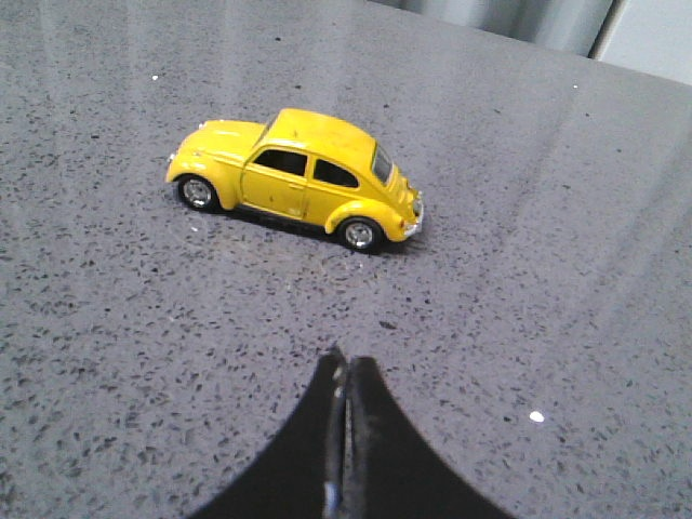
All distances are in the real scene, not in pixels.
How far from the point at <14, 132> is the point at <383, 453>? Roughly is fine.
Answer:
~24 centimeters.
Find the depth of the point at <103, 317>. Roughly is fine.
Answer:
~17 centimeters.
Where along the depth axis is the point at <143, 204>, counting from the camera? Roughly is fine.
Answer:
~22 centimeters.
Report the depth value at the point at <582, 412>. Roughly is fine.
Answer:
~18 centimeters.
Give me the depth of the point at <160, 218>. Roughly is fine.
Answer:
~21 centimeters.
